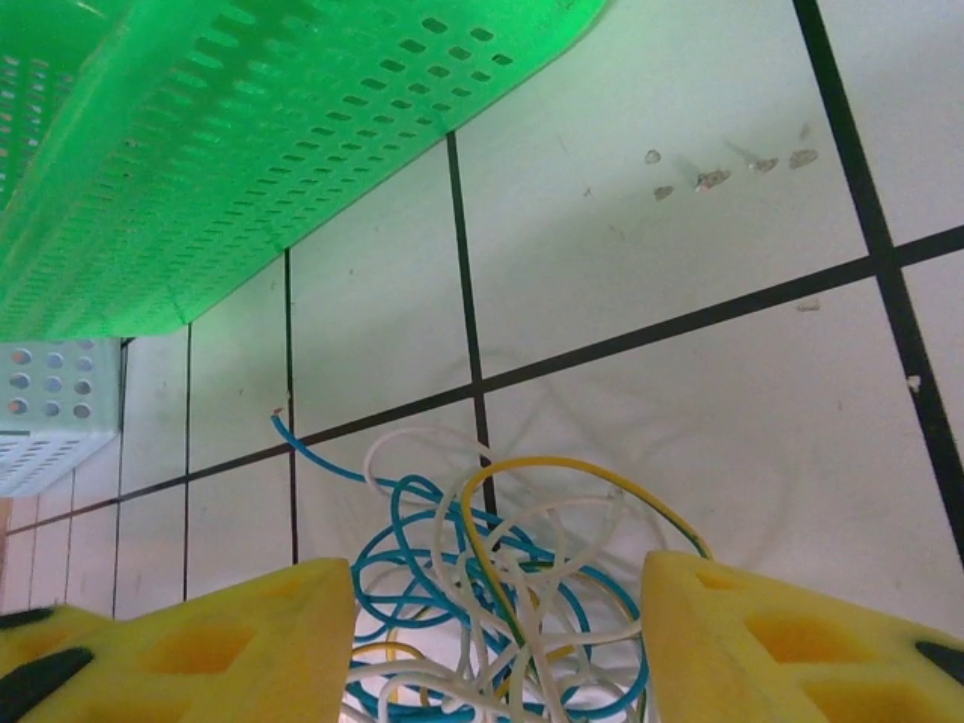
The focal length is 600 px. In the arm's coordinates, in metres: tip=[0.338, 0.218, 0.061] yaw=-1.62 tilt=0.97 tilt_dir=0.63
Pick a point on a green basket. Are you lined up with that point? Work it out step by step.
Green basket: at (183, 136)
Going straight down, the gripper lands at: (649, 563)
Gap right in the image ≈ -0.066 m
Gap up in the image ≈ 0.097 m
Image right, in the arm's axes = (cos(yaw), sin(yaw)) = (cos(-1.62), sin(-1.62)) = (-0.049, -0.999)
Image up, in the arm's axes = (-sin(yaw), cos(yaw)) = (0.999, -0.049)
Move = gap right × image right + gap up × image up = -0.066 × (-0.049, -0.999) + 0.097 × (0.999, -0.049) = (0.100, 0.061) m
New position = tip + move = (0.338, 0.218) + (0.100, 0.061) = (0.438, 0.279) m
Distance to move = √(0.100² + 0.061²) = 0.117 m
Lined up (within 0.02 m)? 0.117 ≥ 0.02, so no
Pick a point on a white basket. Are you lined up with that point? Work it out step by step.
White basket: at (62, 384)
Going straight down, the gripper lands at: (649, 563)
Gap right in the image ≈ -0.348 m
Gap up in the image ≈ 0.087 m
Image right, in the arm's axes = (cos(yaw), sin(yaw)) = (cos(-1.62), sin(-1.62)) = (-0.049, -0.999)
Image up, in the arm's axes = (-sin(yaw), cos(yaw)) = (0.999, -0.049)
Move = gap right × image right + gap up × image up = -0.348 × (-0.049, -0.999) + 0.087 × (0.999, -0.049) = (0.104, 0.343) m
New position = tip + move = (0.338, 0.218) + (0.104, 0.343) = (0.442, 0.561) m
Distance to move = √(0.104² + 0.343²) = 0.358 m
Lined up (within 0.02 m)? 0.358 ≥ 0.02, so no
